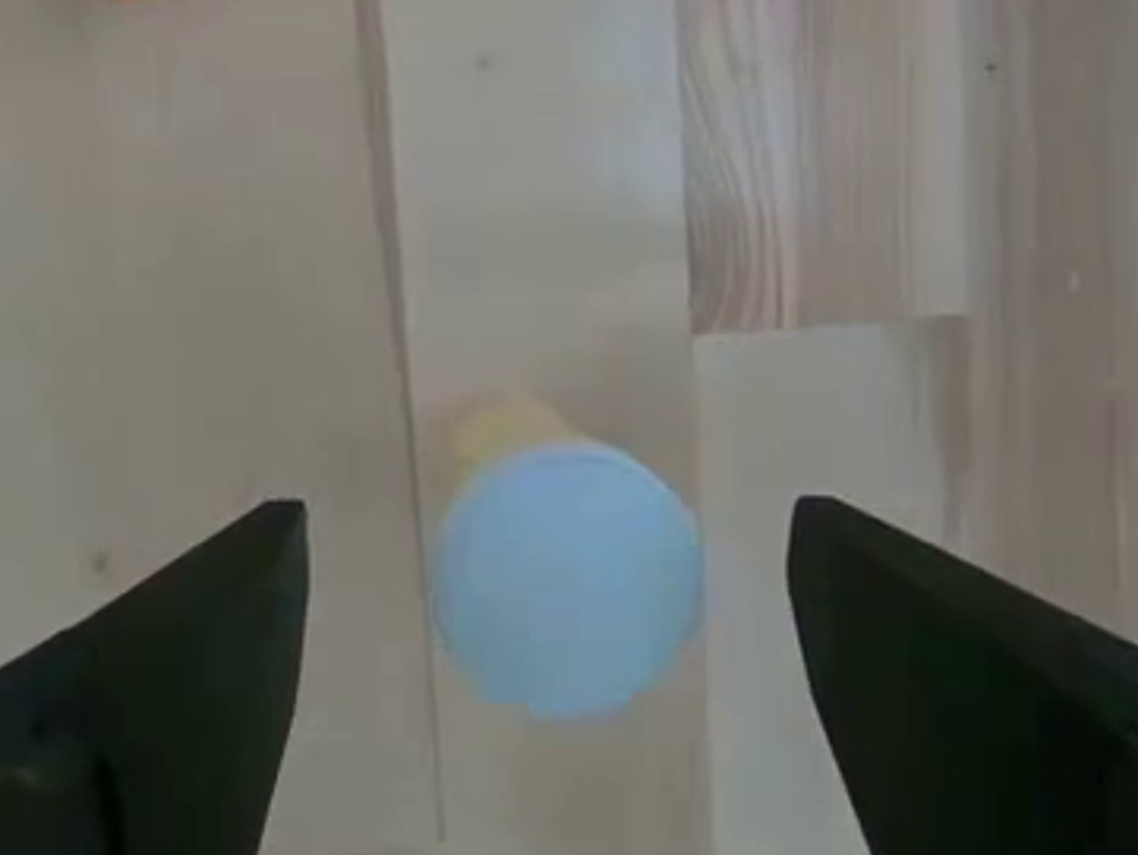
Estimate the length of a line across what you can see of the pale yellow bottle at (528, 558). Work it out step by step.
Physical size ≈ 2.6 cm
Endpoints: (430, 558), (701, 558)
Apparent size = 701 - 430 = 271 px
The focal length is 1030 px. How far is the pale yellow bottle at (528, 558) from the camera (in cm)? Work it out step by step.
Depth = focal length * physical size / apparent size = 1030 * 2.6 / 271 = 9.9 cm
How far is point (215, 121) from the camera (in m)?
0.155
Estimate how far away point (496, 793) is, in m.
0.164
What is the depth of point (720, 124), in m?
0.156
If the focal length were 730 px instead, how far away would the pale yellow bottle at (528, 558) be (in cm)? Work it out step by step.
Depth = focal length * physical size / apparent size = 730 * 2.6 / 271 = 7.0 cm
